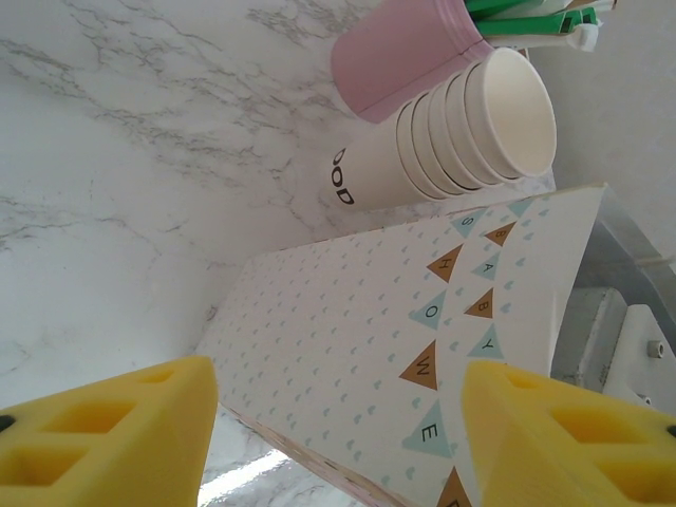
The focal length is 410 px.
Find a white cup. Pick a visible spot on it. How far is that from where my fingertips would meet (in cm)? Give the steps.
Where the fingertips would meet: at (340, 381), depth ~ 9.5 cm
White cup: at (510, 111), depth ~ 26.5 cm
Ahead = object depth - fingertip depth = 26.5 - 9.5 = 17.0 cm
Right of the fingertips ~ 11.2 cm
Down from the fingertips ~ -12.1 cm
Distance = sqrt(ahead**2 + right**2 + down**2) = sqrt(17.0**2 + 11.2**2 + (-12.1)**2) = 23.7 cm
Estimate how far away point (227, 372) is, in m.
0.242
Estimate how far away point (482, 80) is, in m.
0.253
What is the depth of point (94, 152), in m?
0.285
